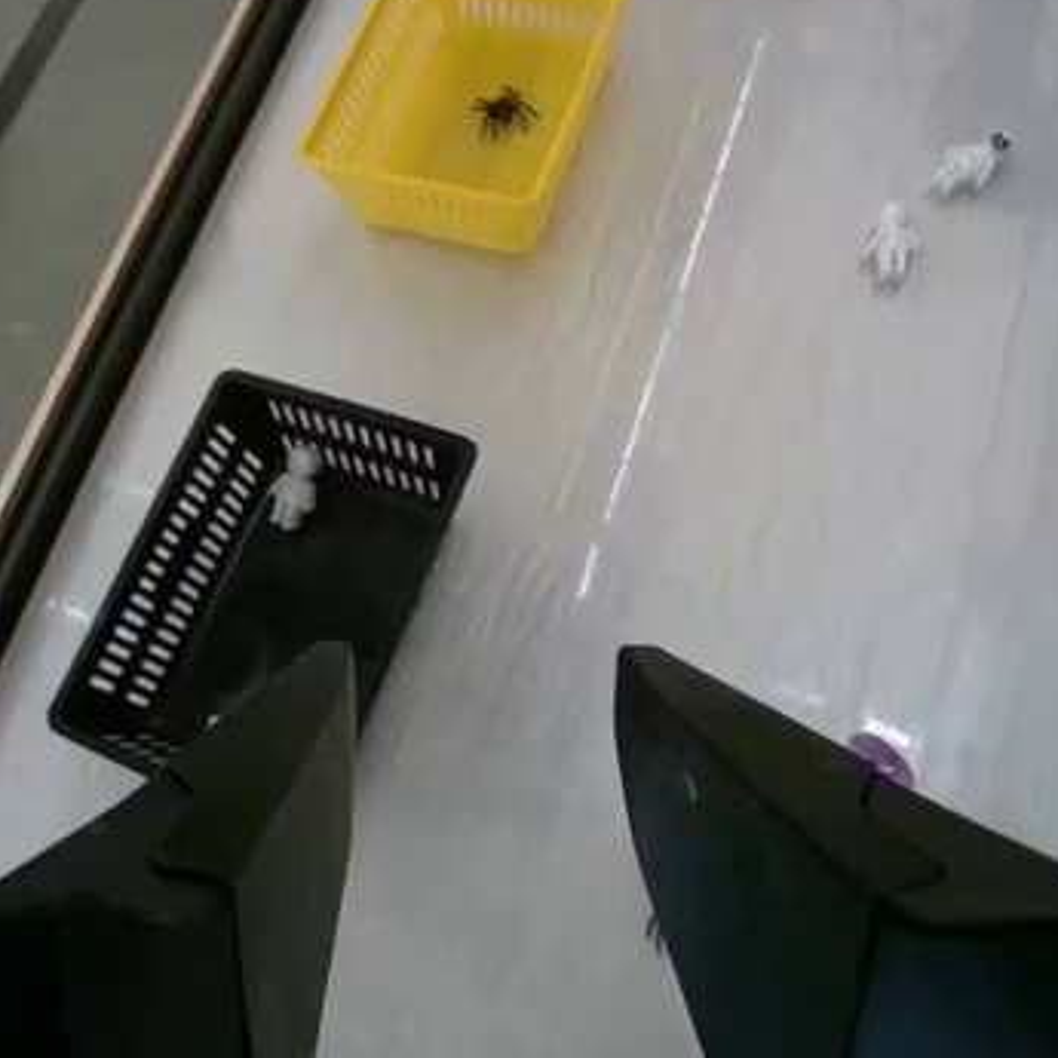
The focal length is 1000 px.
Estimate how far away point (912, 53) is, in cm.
45.0
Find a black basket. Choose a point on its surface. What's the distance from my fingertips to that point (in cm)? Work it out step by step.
Where the fingertips would meet: pixel (490, 691), depth ≈ 11.0 cm
Black basket: pixel (274, 568), depth ≈ 42.1 cm
Forward = object depth - fingertip depth = 42.1 - 11.0 = 31.1 cm
Right of the fingertips ≈ -6.2 cm
Down from the fingertips ≈ 0.3 cm
Straight-line distance = √(forward² + right² + down²) = √(31.1² + (-6.2)² + 0.3²) = 31.7 cm
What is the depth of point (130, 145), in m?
1.762
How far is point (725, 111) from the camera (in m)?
0.460
